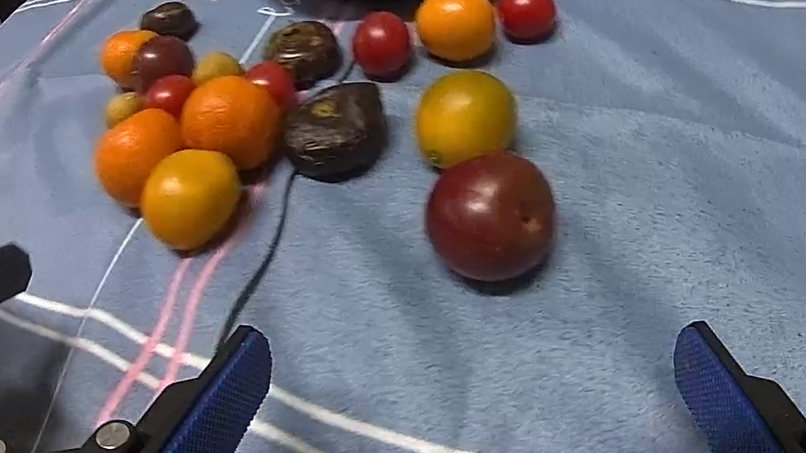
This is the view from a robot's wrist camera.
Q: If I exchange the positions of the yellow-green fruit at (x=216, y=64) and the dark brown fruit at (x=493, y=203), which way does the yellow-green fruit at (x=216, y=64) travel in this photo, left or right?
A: right
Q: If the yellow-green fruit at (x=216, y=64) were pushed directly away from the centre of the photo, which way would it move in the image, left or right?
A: left
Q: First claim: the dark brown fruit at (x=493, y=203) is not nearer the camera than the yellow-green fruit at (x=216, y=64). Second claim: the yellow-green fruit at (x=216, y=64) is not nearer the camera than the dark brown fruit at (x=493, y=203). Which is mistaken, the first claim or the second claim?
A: the first claim
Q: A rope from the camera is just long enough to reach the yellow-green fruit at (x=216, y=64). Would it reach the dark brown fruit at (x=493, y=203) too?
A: yes
